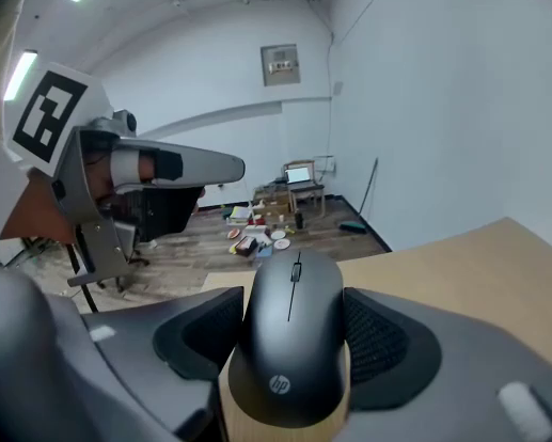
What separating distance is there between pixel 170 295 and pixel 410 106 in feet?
7.158

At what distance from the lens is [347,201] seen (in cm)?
180.4

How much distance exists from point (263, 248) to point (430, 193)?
4.183ft

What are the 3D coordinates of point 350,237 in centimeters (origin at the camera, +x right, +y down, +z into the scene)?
(66.8, 15.5, 135.4)

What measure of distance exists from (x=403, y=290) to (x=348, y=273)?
0.102 meters

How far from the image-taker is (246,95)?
176.8cm

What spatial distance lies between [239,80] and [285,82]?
1.963 ft

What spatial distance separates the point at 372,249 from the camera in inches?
46.82

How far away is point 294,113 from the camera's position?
1856mm

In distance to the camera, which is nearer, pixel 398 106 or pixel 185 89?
pixel 398 106

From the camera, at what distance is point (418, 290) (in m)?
0.205

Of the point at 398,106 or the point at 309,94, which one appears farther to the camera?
the point at 309,94

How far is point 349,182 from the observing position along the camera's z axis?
5.517 feet

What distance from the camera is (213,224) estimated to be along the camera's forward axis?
2019mm

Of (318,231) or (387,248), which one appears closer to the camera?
(387,248)

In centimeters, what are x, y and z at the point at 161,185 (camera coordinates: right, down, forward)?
(-8.4, -2.5, 10.6)

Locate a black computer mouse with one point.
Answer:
(287,337)

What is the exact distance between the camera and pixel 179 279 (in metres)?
1.331
